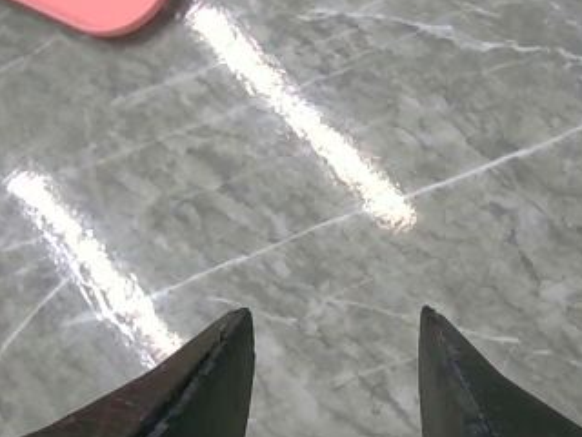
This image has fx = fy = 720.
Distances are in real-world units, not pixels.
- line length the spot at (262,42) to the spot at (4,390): 8.7 inches
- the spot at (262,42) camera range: 15.1 inches
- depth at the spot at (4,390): 14.6 inches
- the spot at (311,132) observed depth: 14.4 inches
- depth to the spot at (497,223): 13.3 inches
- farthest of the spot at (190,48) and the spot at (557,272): the spot at (190,48)
